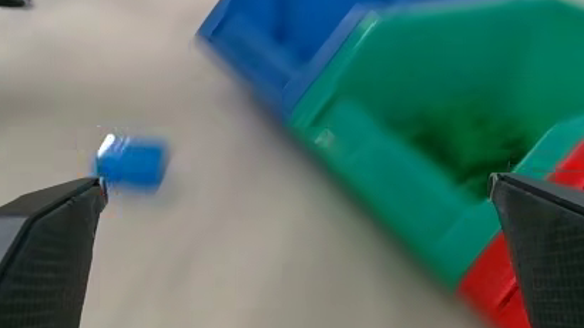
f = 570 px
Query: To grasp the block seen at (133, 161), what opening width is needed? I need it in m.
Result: 0.03 m
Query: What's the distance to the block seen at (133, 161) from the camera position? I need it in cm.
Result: 26 cm
